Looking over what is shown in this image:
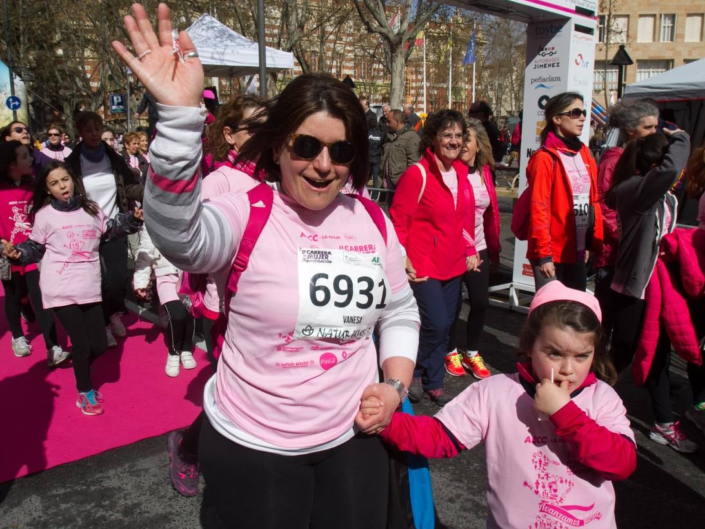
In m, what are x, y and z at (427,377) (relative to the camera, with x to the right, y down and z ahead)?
(0.55, 0.83, 4.49)

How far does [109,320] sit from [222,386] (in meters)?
4.57

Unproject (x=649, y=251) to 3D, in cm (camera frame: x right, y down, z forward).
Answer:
(179, -8, 375)

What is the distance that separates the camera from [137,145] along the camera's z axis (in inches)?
402

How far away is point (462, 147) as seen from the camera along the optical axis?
4.61 metres

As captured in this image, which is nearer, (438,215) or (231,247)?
(231,247)

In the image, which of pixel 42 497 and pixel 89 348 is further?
pixel 89 348

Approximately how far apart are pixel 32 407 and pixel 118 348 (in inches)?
54.5

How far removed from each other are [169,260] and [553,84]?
5.83 m

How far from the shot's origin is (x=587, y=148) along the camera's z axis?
4.78m

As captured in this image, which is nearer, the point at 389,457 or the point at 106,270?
the point at 389,457

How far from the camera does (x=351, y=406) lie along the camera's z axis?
1.78m

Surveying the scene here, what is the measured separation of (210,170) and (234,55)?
8227 mm

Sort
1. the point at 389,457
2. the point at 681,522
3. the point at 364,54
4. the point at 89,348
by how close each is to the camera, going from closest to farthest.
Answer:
the point at 389,457, the point at 681,522, the point at 89,348, the point at 364,54

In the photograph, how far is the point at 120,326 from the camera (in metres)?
6.04

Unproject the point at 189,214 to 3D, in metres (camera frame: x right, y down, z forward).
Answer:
(-0.37, -0.11, 1.36)

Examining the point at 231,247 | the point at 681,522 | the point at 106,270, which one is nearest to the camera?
the point at 231,247

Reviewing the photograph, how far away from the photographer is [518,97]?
53595mm

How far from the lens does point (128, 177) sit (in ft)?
17.9

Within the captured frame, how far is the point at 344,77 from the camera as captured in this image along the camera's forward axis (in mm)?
7576

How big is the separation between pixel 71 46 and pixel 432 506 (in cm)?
3418

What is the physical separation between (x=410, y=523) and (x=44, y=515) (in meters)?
2.18

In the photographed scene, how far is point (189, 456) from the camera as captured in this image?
3181 millimetres
